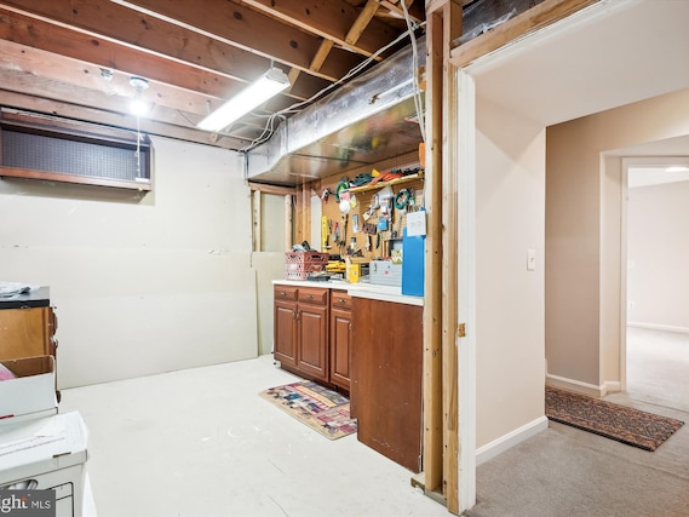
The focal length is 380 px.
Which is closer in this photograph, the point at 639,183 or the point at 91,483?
the point at 91,483

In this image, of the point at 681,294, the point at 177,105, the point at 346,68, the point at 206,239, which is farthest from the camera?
the point at 681,294

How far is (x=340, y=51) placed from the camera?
282 centimetres

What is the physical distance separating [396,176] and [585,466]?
254 centimetres

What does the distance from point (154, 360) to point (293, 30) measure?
133 inches

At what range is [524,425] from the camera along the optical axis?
2463 mm

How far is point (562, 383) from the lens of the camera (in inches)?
136

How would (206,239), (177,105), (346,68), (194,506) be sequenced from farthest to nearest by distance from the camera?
(206,239)
(177,105)
(346,68)
(194,506)

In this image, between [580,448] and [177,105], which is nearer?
[580,448]

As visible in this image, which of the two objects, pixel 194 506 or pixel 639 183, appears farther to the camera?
pixel 639 183

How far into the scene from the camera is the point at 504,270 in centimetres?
228

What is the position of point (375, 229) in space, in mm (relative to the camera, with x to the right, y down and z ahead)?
(328, -299, 3898)

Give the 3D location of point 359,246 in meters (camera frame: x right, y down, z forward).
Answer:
(0.16, -0.13, 4.12)

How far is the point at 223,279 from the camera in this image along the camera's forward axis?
14.7 feet

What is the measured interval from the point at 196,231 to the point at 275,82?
234 centimetres

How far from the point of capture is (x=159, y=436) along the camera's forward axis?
8.48ft

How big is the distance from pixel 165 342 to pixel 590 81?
166 inches

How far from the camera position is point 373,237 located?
393cm

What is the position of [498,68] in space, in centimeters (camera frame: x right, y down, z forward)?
(72, -89, 175)

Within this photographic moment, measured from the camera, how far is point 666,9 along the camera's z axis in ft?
4.25

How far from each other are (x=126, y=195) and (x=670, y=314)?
7.85 metres

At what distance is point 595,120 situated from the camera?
3.23m

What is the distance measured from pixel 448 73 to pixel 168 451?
268 cm
